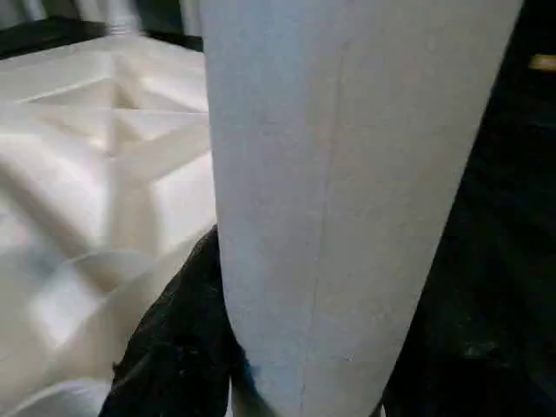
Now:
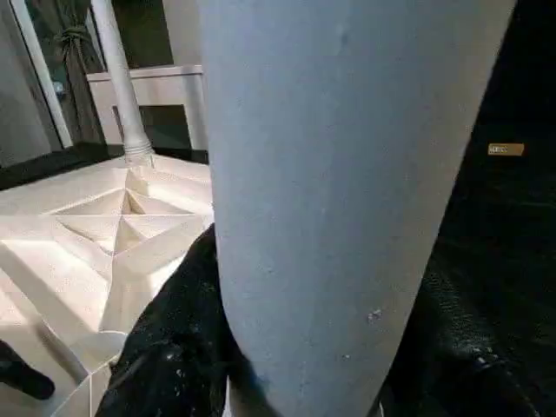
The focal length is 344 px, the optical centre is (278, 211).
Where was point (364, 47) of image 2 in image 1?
out of view
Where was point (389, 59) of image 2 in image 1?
out of view
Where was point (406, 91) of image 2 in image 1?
out of view
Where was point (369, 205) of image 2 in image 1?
out of view
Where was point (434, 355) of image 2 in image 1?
on the gripper
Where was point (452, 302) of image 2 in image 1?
on the gripper
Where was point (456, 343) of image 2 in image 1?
on the gripper
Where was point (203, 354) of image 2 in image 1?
on the gripper
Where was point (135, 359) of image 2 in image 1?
on the gripper
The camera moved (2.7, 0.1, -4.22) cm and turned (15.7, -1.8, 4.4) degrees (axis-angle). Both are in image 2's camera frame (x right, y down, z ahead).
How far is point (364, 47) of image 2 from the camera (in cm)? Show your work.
Match in image 1: out of view, so can't triangulate
Estimated depth ≈ 3.9 cm
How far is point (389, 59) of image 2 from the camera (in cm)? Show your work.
Match in image 1: out of view, so can't triangulate
Estimated depth ≈ 4.0 cm
